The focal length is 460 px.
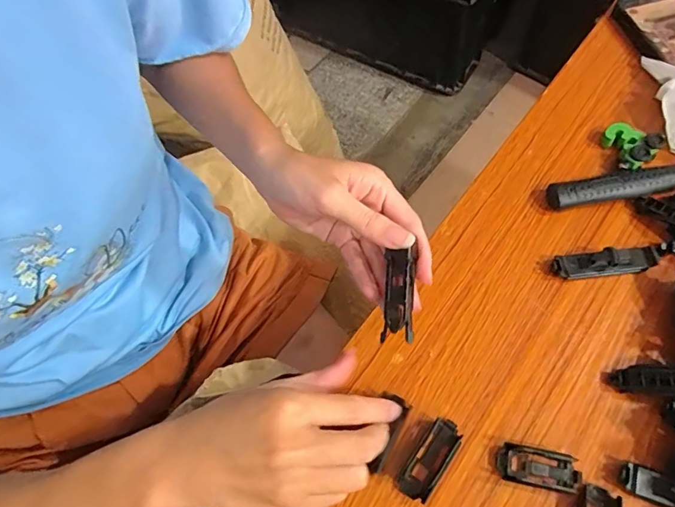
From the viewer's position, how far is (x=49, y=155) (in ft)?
0.844

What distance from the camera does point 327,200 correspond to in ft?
0.912

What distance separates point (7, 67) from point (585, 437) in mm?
372

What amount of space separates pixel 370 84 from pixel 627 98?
1006mm

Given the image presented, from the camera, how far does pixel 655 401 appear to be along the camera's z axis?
286 millimetres

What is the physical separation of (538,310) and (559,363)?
39 millimetres

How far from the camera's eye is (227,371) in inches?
14.88

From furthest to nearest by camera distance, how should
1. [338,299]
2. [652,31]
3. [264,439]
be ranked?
[338,299] > [652,31] > [264,439]

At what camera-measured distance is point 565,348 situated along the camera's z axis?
30.7cm

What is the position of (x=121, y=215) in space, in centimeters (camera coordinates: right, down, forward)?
(-14.7, -2.6, 33.3)

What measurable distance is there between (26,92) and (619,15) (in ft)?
1.615

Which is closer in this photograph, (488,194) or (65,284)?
(65,284)

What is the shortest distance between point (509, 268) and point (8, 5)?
12.60 inches

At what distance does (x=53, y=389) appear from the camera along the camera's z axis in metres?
0.422

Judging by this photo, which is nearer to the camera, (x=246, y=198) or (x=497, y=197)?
(x=497, y=197)

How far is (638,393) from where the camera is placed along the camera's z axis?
288 millimetres

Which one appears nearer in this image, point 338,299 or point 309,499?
point 309,499

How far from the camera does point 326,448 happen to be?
0.792ft

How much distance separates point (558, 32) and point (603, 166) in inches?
52.98

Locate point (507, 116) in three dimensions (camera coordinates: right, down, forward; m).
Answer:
(0.446, -0.359, 1.172)

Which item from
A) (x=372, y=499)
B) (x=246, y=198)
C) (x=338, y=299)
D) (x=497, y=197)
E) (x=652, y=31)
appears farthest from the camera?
(x=246, y=198)

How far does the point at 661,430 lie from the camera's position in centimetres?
27.9

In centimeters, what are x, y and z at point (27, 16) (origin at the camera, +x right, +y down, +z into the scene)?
(-13.8, -10.6, 22.1)
